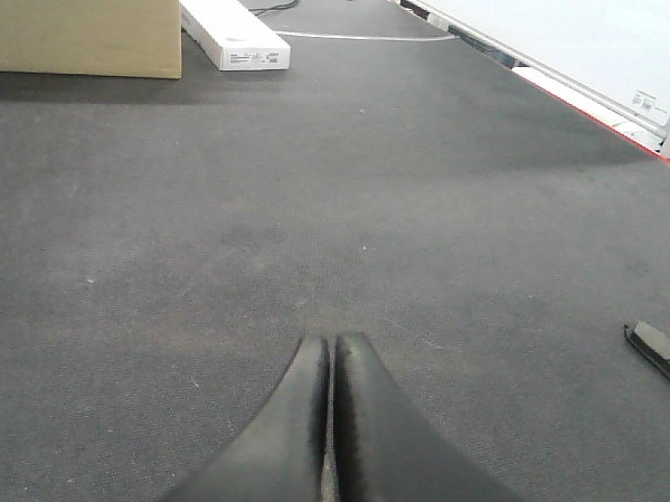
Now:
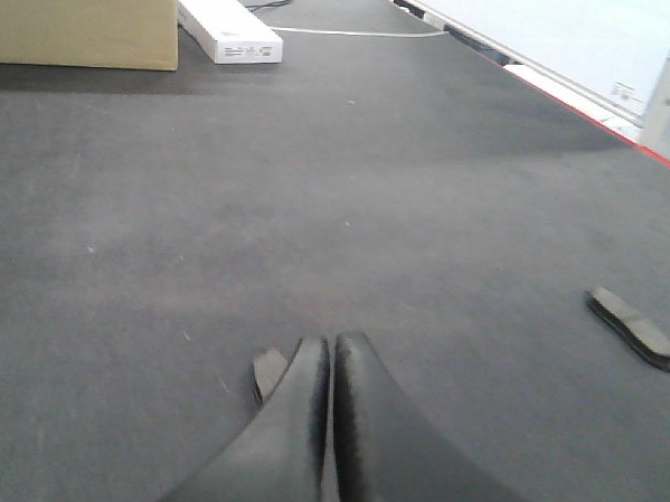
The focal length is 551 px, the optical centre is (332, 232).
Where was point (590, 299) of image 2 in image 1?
[629, 334]
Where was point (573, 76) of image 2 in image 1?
[591, 84]
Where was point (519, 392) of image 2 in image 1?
[562, 446]
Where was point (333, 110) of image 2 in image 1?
[345, 120]
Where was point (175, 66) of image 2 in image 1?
[178, 74]
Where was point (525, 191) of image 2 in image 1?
[550, 210]
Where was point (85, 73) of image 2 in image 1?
[85, 81]
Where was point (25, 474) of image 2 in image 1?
out of view
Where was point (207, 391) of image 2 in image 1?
[218, 450]
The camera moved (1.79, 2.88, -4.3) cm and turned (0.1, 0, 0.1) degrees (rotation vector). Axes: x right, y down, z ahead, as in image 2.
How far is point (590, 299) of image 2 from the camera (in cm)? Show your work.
In image 1: (629, 334)
Lens distortion: small
With the camera's turn undone = (629, 334) rotated by (-0.1, 0, -0.1) degrees = (629, 334)
Parallax in x = 629 - 590 = 39 px
Pixels from centre = 629 - 332 = 297 px
Depth = (focal length · move right - pixels from centre · move ahead) / parallax = (551 · 1.79 - 297 · (-4.3)) / 39 = (986.29 - (-1277.1)) / 39 = 2263.39 / 39 = 58.0 cm
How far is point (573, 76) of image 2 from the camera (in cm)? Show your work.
In image 1: (591, 84)
Lens distortion: small
With the camera's turn undone = (591, 84) rotated by (-0.1, 0, -0.1) degrees = (591, 85)
Parallax in x = 591 - 573 = 18 px
Pixels from centre = 591 - 332 = 259 px
Depth = (focal length · move right - pixels from centre · move ahead) / parallax = (551 · 1.79 - 259 · (-4.3)) / 18 = (986.29 - (-1113.7)) / 18 = 2099.99 / 18 = 116.7 cm
